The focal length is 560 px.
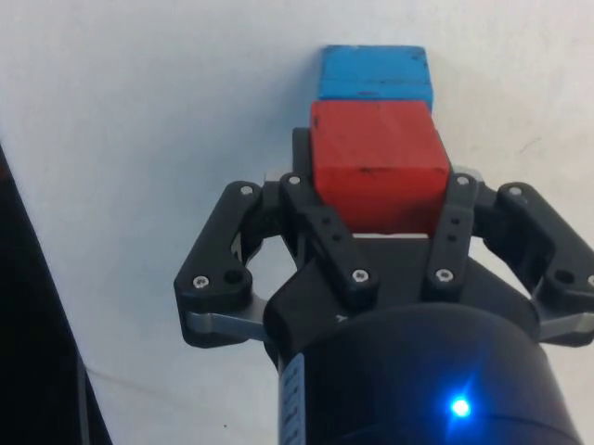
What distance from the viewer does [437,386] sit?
0.342 feet

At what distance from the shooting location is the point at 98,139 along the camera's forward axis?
331 mm

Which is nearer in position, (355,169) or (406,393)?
(406,393)

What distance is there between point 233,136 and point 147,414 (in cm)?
33.7

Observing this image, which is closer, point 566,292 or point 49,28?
point 566,292

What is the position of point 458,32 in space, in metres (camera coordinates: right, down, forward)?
(0.076, -0.095, 0.271)

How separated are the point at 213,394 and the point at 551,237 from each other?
402mm

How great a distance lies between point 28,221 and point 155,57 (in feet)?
0.536

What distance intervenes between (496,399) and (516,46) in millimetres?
219

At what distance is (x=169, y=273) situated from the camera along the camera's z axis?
0.405m

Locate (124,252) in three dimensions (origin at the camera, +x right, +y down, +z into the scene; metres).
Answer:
(-0.121, 0.014, 0.394)

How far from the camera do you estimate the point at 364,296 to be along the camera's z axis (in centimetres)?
13.5

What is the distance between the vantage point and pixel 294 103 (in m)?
0.303

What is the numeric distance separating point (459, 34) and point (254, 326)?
19.1 cm

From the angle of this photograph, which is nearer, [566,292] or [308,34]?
[566,292]

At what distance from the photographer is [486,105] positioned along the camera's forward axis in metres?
0.295

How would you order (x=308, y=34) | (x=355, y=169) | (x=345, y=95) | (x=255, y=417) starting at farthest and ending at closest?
(x=255, y=417) → (x=308, y=34) → (x=345, y=95) → (x=355, y=169)

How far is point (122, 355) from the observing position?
0.480 metres

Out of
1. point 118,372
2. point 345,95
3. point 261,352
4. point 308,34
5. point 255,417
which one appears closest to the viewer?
point 345,95

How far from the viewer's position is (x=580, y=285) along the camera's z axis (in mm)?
148

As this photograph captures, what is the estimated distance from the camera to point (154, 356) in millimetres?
477

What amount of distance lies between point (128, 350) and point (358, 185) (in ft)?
1.153

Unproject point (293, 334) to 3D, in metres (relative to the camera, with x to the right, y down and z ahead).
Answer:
(-0.001, 0.024, 0.131)
